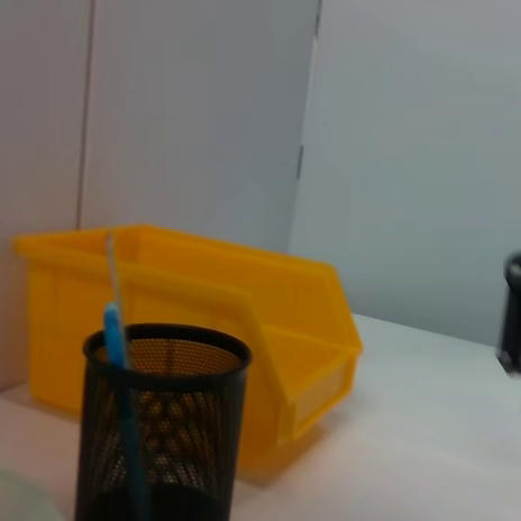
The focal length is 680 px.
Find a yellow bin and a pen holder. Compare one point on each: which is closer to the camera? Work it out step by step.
Yellow bin: at (281, 302), depth ~ 54.8 cm
Pen holder: at (183, 386), depth ~ 31.3 cm
Depths: 31.3 < 54.8
Closer to the camera: pen holder
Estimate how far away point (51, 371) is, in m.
0.486
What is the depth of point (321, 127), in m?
0.909
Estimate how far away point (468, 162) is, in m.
0.879
